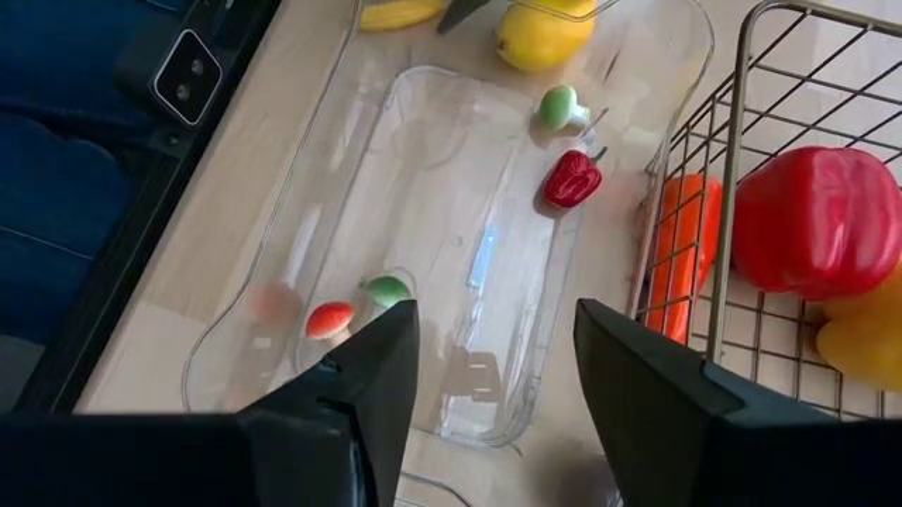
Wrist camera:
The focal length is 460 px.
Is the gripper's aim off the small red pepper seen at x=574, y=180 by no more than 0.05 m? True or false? False
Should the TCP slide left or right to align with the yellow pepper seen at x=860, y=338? Right
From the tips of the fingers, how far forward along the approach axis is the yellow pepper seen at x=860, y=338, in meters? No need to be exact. 0.13 m
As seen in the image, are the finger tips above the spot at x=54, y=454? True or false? True
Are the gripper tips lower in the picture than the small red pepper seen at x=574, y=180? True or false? True
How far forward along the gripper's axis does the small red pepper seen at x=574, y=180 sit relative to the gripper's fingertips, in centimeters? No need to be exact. 18 cm
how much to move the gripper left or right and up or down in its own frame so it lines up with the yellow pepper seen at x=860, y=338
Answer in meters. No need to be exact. Right 0.23 m, down 0.08 m
